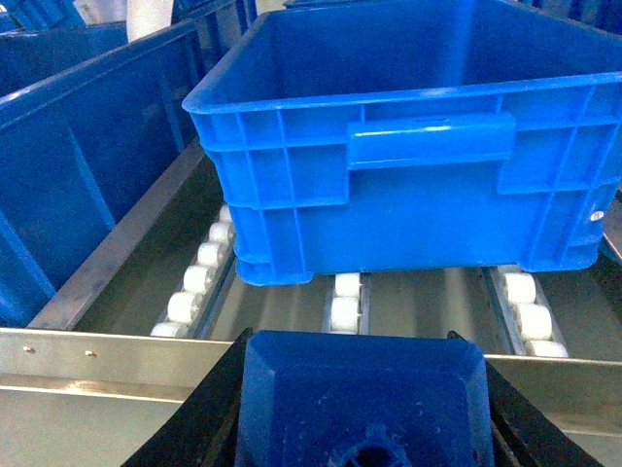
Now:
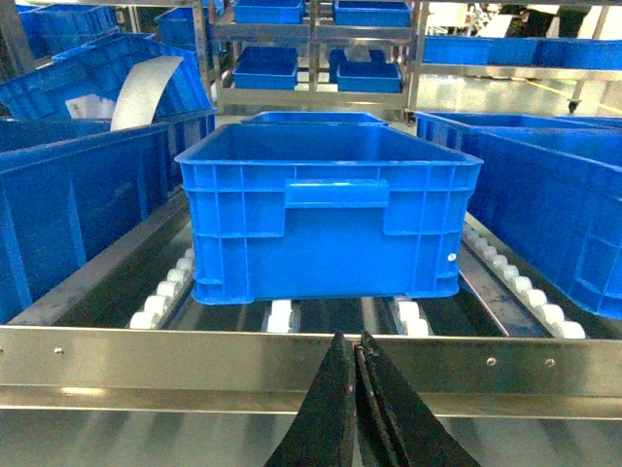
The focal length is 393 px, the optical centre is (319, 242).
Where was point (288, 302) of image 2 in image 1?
[356, 276]
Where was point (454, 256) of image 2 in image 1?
[600, 214]
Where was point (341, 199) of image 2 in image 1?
[436, 152]
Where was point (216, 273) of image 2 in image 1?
[261, 250]
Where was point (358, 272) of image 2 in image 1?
[452, 242]
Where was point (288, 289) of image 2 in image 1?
[356, 263]
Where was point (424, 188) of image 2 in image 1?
[575, 122]
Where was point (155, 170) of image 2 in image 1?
[186, 87]
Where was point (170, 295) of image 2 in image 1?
[213, 262]
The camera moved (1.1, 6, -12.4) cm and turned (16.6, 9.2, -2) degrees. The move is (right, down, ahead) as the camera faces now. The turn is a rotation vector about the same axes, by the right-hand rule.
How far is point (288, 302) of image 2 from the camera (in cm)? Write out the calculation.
In image 1: (356, 276)
Lens distortion: small
With the camera's turn undone = (356, 276) rotated by (-16.6, -9.2, 2) degrees = (289, 397)
Shift in y = 397 - 302 = 95 px
Pixels from centre = 397 - 242 = 155 px
Depth = (focal length · move down - pixels from centre · move ahead) / shift = (393 · 6 - 155 · (-12.4)) / 95 = (2358 - (-1922)) / 95 = 4280 / 95 = 45.1 cm
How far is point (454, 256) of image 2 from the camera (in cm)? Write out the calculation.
In image 1: (600, 214)
Lens distortion: small
With the camera's turn undone = (600, 214) rotated by (-16.6, -9.2, 2) degrees = (518, 335)
Shift in y = 335 - 256 = 79 px
Pixels from centre = 335 - 242 = 93 px
Depth = (focal length · move down - pixels from centre · move ahead) / shift = (393 · 6 - 93 · (-12.4)) / 79 = (2358 - (-1153.2)) / 79 = 3511.2 / 79 = 44.4 cm
